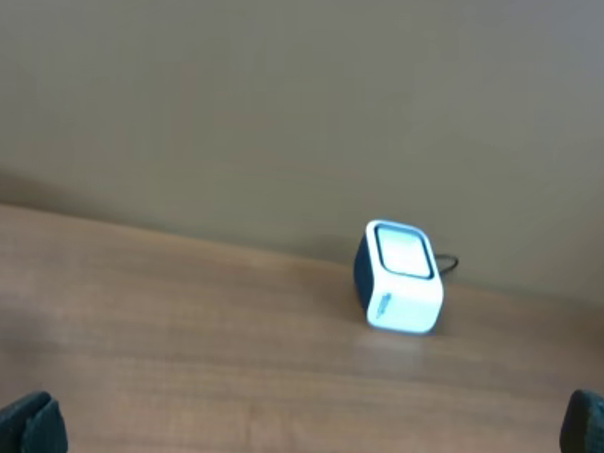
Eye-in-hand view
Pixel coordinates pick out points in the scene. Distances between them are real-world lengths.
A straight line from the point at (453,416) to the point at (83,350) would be 35 cm long.
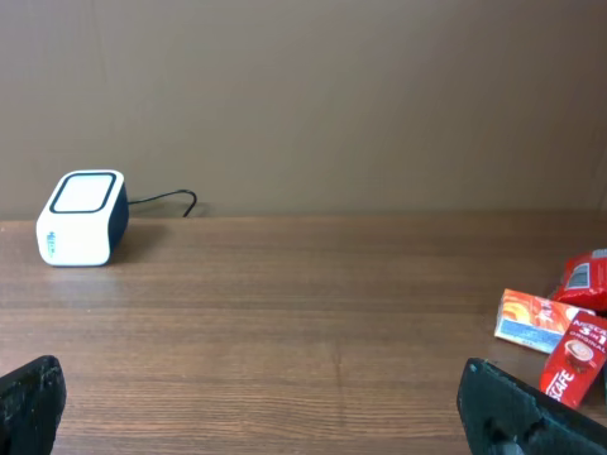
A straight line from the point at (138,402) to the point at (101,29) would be 46 cm long.
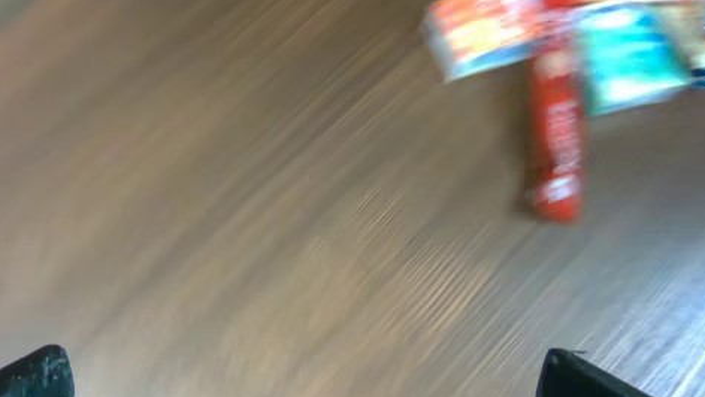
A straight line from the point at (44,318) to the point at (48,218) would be 7 cm long.
